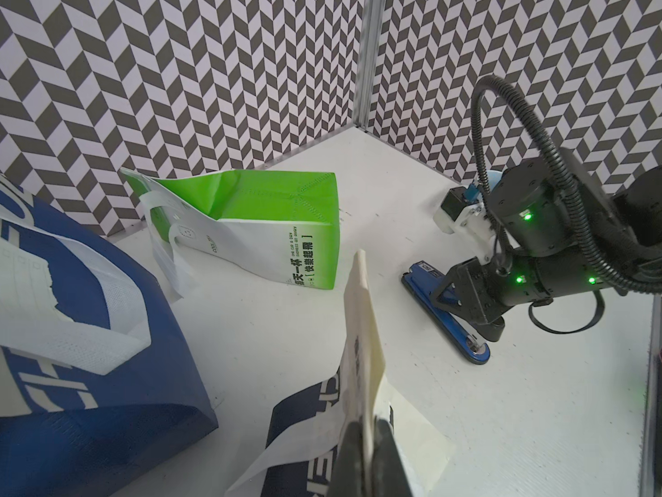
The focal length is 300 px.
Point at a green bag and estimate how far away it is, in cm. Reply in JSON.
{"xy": [256, 217], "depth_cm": 35.0}
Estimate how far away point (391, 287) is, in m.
0.458
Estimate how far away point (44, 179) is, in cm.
36.7
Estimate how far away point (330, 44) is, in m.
0.609
